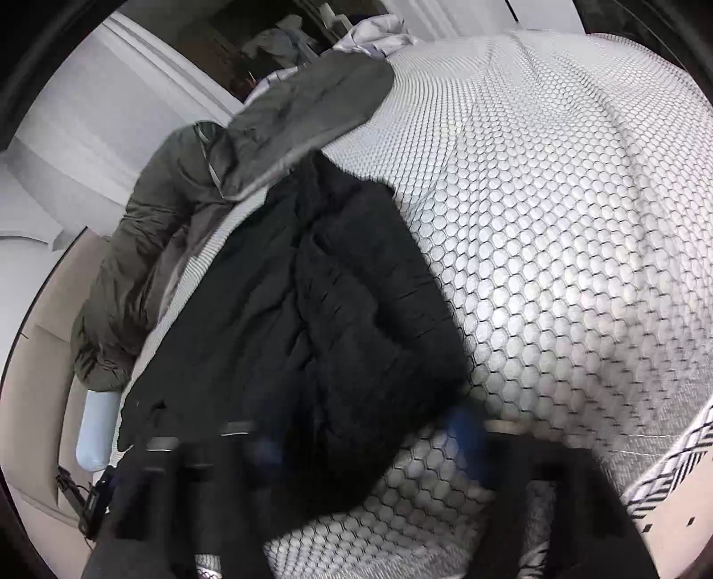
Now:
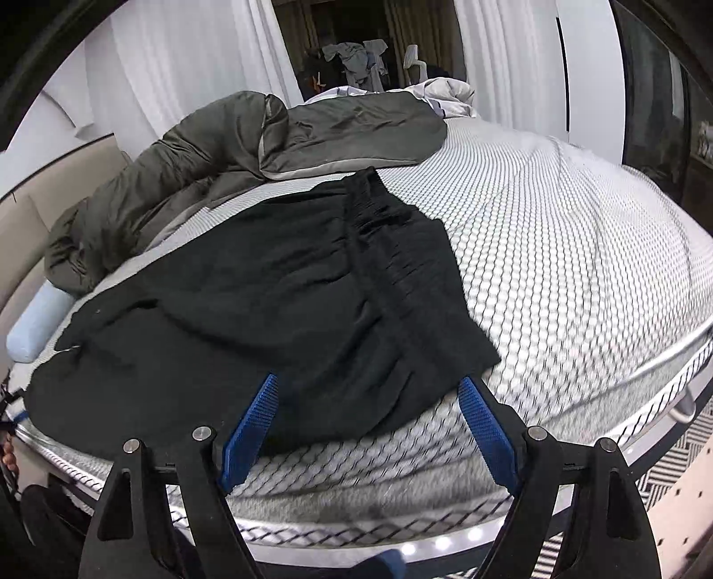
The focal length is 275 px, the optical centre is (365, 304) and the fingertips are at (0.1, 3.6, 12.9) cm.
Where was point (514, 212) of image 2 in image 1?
[496, 131]
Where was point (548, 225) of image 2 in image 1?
[547, 133]
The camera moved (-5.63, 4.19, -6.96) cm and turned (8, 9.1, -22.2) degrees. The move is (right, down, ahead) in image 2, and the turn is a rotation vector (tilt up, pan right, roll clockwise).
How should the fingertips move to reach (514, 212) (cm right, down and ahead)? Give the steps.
In image 1: (496, 131)
Lens distortion: too large to triangulate
Depth by eye: about 27.3 cm
Right of the camera: about 17.4 cm
Down from the camera: about -10.8 cm
From the fingertips = (right, down, depth) - fingertips = (17.4, -10.8, 27.3) - (0.1, 3.6, 12.9) = (17.3, -14.4, 14.4) cm
Would closing now pinch that exact spot? no
